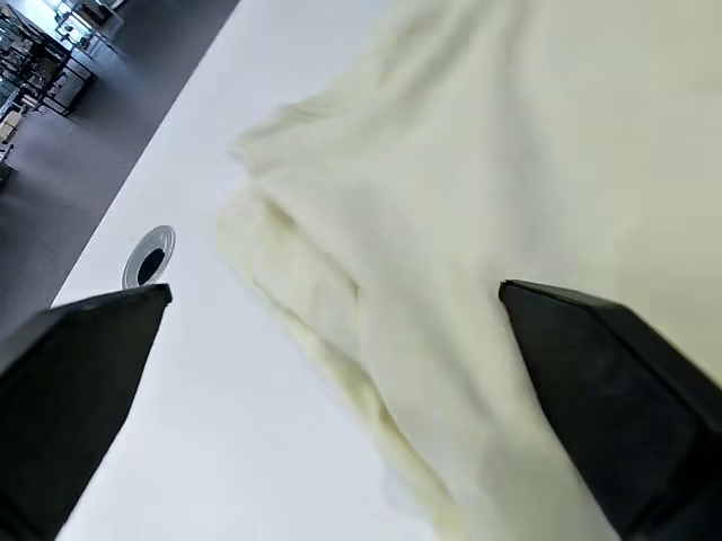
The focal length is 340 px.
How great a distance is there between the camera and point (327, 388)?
0.481 feet

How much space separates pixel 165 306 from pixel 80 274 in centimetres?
37.8

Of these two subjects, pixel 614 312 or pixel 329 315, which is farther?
pixel 329 315

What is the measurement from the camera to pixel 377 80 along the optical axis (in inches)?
8.82

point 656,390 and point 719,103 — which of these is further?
point 719,103

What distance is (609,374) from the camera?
0.197 ft

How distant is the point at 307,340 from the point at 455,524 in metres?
0.093

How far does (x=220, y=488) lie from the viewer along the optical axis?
16.4 cm

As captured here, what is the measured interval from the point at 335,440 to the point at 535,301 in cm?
9.5

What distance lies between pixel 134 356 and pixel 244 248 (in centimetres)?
15.1

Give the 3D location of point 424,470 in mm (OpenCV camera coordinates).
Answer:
(21, 59, 110)

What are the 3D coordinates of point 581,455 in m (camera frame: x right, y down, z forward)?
(0.045, 0.034, 0.069)

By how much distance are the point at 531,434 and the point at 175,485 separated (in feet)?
0.605

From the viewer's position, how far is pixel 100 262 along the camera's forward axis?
36.3 cm

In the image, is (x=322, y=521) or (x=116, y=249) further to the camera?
(x=116, y=249)

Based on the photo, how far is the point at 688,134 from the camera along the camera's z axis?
0.110 m

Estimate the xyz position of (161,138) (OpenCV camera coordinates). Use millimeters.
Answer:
(-234, -175, 405)

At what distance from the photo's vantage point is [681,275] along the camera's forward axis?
0.314 feet

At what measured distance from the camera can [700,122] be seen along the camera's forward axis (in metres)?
0.110

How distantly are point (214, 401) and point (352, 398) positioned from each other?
0.313 feet

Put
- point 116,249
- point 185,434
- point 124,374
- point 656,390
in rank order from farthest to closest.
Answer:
point 116,249, point 185,434, point 124,374, point 656,390

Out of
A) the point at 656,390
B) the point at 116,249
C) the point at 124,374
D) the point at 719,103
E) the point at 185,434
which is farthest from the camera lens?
the point at 116,249

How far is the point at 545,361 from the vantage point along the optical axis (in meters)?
0.079
